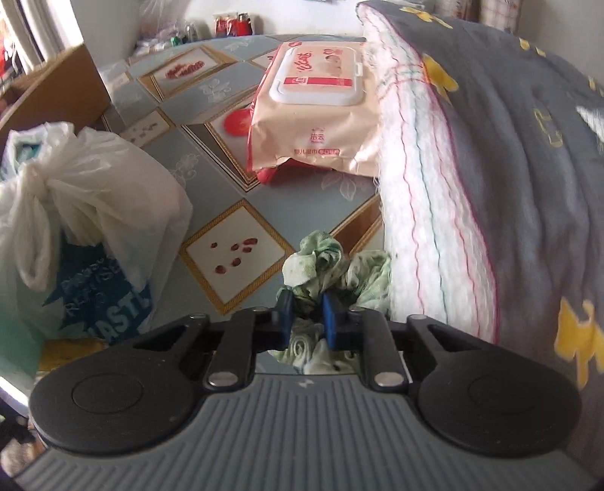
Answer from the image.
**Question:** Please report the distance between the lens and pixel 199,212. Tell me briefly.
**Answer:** Maybe 221 mm.

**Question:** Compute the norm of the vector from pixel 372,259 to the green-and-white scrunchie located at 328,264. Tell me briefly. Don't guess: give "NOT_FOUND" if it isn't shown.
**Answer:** Approximately 29 mm.

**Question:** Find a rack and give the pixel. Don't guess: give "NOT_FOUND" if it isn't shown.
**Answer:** NOT_FOUND

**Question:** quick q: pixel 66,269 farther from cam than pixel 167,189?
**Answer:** No.

